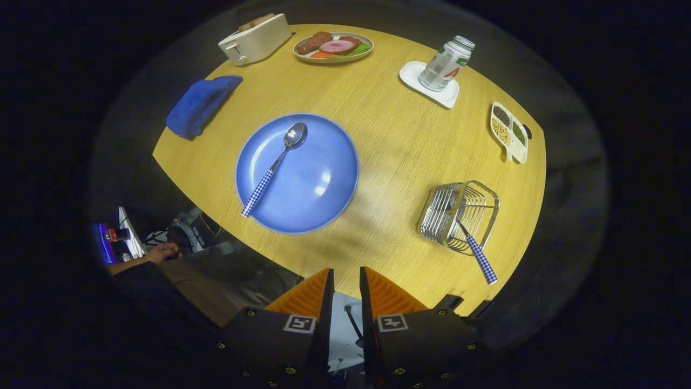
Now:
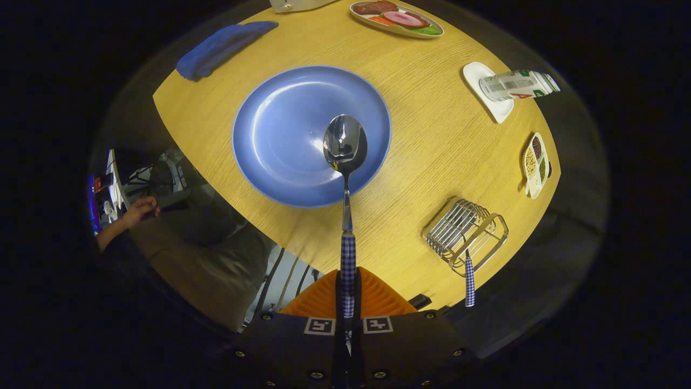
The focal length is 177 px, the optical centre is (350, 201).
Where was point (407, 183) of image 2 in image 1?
[384, 187]
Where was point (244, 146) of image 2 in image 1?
[246, 190]
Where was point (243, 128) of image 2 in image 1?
[243, 175]
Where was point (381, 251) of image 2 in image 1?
[384, 257]
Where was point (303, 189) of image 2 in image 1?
[296, 213]
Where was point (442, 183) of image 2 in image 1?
[418, 178]
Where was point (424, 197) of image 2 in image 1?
[405, 196]
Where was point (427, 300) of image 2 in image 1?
[458, 299]
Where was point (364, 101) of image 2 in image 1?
[324, 132]
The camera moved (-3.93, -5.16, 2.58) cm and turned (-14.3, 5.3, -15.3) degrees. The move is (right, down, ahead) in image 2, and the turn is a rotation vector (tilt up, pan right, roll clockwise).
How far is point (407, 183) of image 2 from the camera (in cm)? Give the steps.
Same point in image 1: (384, 187)
Lens distortion: small
Without the rotation = (384, 187) rotated by (14.3, -5.3, 15.3) degrees = (377, 150)
Shift in y = 150 - 183 = -33 px
Pixels from centre = 150 - 201 = -51 px
Depth = (focal length · move down - pixels from centre · move ahead) / shift = (177 · (-5.16) - (-51) · 2.58) / (-33) = (-913.32 - (-131.58)) / (-33) = -781.74 / (-33) = 23.7 cm
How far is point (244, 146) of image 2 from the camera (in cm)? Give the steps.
Same point in image 1: (246, 190)
Lens distortion: too large to triangulate
Depth ≈ 19.3 cm
